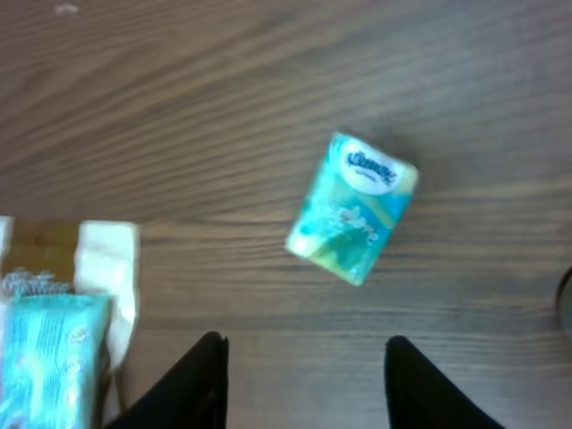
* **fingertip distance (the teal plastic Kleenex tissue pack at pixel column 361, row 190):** 12.3 centimeters
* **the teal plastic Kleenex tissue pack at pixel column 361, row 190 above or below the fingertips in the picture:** above
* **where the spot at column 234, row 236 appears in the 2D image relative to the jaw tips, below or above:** above
